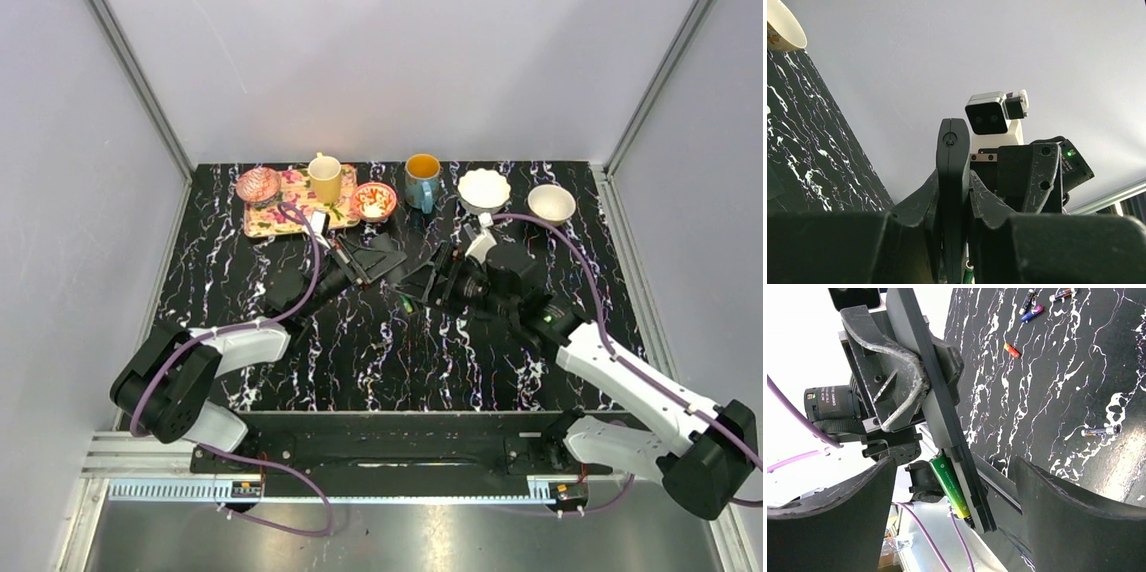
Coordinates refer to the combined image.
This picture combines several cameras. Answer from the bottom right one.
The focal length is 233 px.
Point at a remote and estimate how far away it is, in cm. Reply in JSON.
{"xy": [938, 400], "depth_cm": 12.2}
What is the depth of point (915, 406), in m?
0.14
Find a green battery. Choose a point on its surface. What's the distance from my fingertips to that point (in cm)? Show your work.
Where the fingertips would meet: pixel (956, 462), depth ≈ 14.9 cm
Green battery: pixel (951, 487), depth ≈ 14.5 cm
Forward = object depth - fingertip depth = 14.5 - 14.9 = -0.4 cm
Right of the fingertips ≈ -0.3 cm
Down from the fingertips ≈ 1.5 cm
Total distance = √(forward² + right² + down²) = √((-0.4)² + (-0.3)² + 1.5²) = 1.6 cm
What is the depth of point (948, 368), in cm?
12.0
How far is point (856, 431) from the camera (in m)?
0.26
